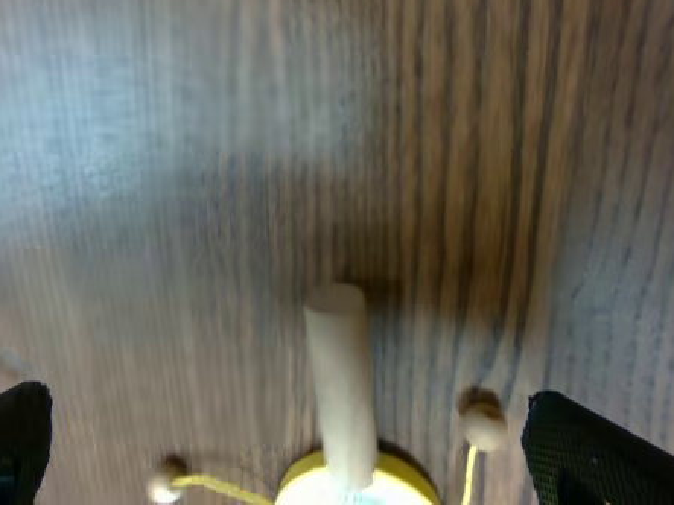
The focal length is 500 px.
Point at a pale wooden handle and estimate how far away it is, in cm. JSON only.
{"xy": [338, 332], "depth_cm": 11.9}
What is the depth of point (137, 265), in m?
0.145
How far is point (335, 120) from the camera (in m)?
0.121
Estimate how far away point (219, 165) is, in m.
0.130
